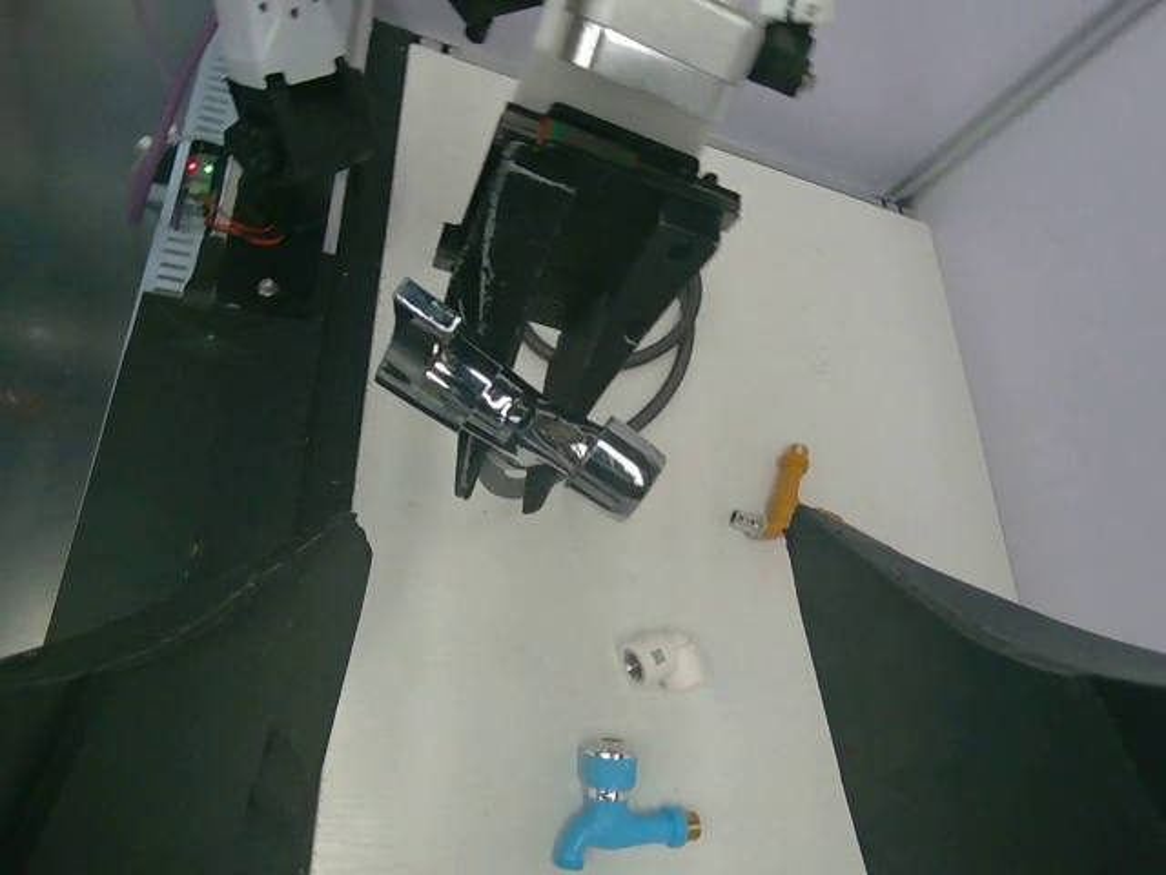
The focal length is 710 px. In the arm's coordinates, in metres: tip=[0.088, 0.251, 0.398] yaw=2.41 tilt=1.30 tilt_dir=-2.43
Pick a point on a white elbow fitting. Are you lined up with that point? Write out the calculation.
White elbow fitting: pixel (665, 660)
Going straight down, the gripper lands at: (345, 670)
Gap right in the image ≈ 0.228 m
Gap up in the image ≈ 0.011 m
Image right, in the arm's axes = (cos(yaw), sin(yaw)) = (cos(2.41), sin(2.41)) = (-0.744, 0.668)
Image up, in the arm's axes = (-sin(yaw), cos(yaw)) = (-0.668, -0.744)
Move = gap right * image right + gap up * image up = 0.228 * (-0.744, 0.668) + 0.011 * (-0.668, -0.744) = (-0.177, 0.144) m
New position = tip + move = (0.088, 0.251) + (-0.177, 0.144) = (-0.089, 0.395) m
Distance to move = sqrt((-0.177)^2 + 0.144^2) = 0.228 m
Lined up (within 0.02 m)? 0.228 >= 0.02, so no
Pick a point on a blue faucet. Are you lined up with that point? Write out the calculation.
Blue faucet: pixel (605, 824)
Going straight down, the gripper lands at: (345, 670)
Gap right in the image ≈ 0.182 m
Gap up in the image ≈ -0.099 m
Image right, in the arm's axes = (cos(yaw), sin(yaw)) = (cos(2.41), sin(2.41)) = (-0.744, 0.668)
Image up, in the arm's axes = (-sin(yaw), cos(yaw)) = (-0.668, -0.744)
Move = gap right * image right + gap up * image up = 0.182 * (-0.744, 0.668) + (-0.099) * (-0.668, -0.744) = (-0.069, 0.195) m
New position = tip + move = (0.088, 0.251) + (-0.069, 0.195) = (0.019, 0.446) m
Distance to move = sqrt((-0.069)^2 + 0.195^2) = 0.207 m
Lined up (within 0.02 m)? 0.207 >= 0.02, so no
